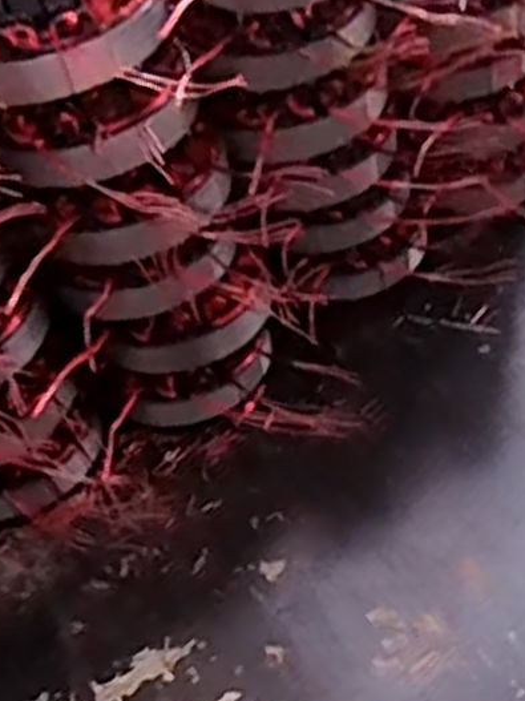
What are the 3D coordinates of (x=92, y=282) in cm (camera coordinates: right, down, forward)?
(-6.9, -2.6, 42.4)

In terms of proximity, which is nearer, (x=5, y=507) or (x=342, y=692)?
(x=342, y=692)

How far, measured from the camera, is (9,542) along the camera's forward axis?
448mm

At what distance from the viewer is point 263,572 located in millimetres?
417

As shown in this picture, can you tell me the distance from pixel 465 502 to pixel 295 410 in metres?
0.092

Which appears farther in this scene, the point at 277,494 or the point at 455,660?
the point at 277,494

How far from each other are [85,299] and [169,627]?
0.140 metres

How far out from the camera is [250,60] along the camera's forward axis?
413 millimetres

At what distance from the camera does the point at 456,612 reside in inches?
15.50

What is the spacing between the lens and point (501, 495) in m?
0.435

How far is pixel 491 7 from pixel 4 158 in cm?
22.7

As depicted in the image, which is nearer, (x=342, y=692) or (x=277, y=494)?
(x=342, y=692)

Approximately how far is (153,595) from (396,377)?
159 mm

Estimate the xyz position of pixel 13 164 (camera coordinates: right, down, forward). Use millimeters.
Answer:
(-92, -68, 393)

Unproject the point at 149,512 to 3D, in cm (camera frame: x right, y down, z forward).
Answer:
(-5.1, 7.3, 44.8)

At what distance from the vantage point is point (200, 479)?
456mm

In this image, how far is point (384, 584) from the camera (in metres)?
0.408

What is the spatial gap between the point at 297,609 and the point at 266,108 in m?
0.206

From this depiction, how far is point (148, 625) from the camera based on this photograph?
0.409 m

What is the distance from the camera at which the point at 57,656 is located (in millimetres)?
403

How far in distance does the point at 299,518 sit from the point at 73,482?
0.098 m
